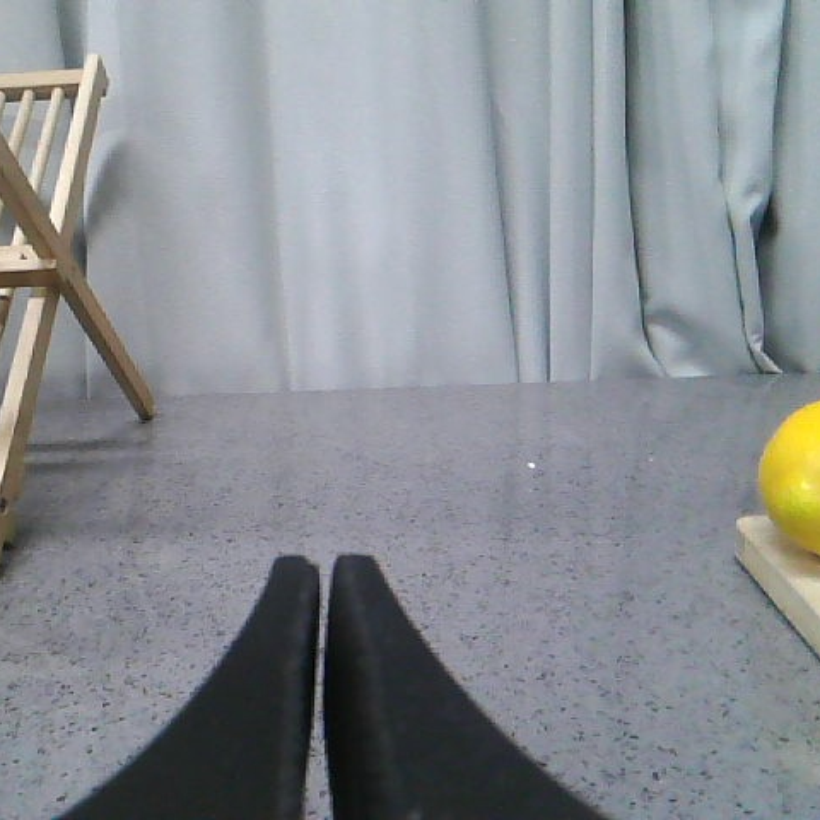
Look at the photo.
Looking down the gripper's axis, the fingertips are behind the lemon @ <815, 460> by 19.0 centimetres.
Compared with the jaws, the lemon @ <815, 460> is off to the right.
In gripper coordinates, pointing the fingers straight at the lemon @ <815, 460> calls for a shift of 18.8 centimetres right and 7.1 centimetres down.
